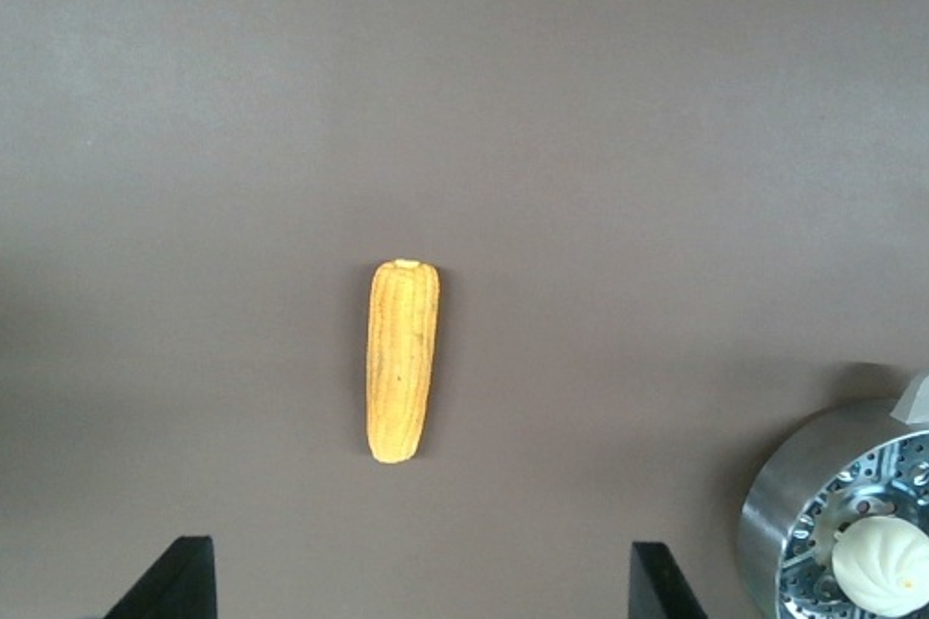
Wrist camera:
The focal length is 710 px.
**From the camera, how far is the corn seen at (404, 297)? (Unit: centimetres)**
51.6 centimetres.

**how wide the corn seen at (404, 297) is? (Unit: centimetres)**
4.8 centimetres.

